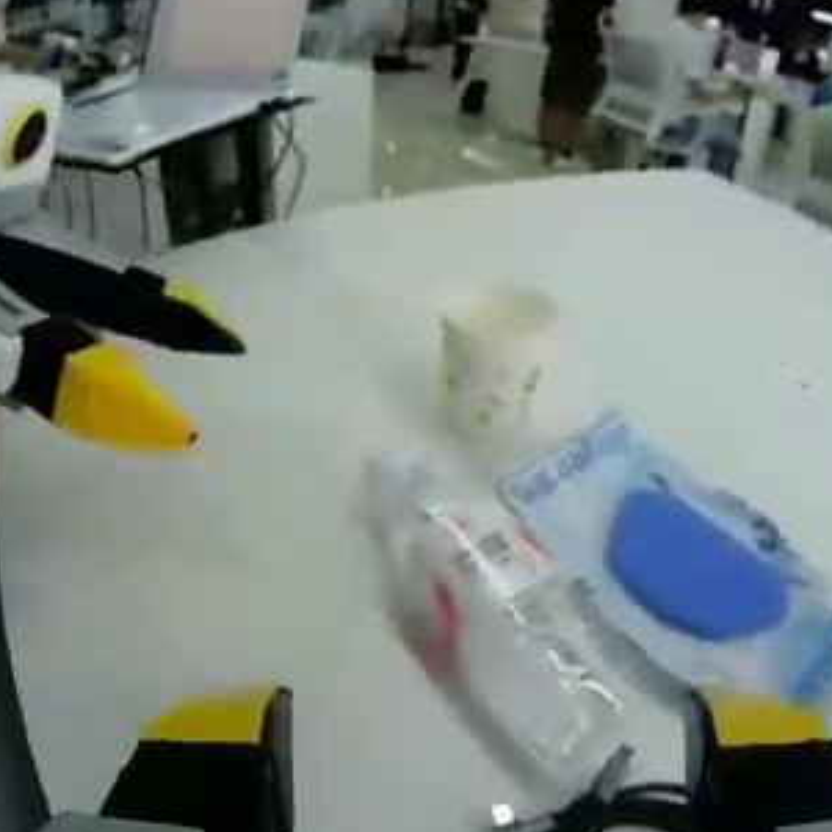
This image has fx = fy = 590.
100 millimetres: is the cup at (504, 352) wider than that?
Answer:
no
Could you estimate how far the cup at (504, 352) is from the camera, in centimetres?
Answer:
31.8
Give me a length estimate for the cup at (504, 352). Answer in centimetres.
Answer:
9.2
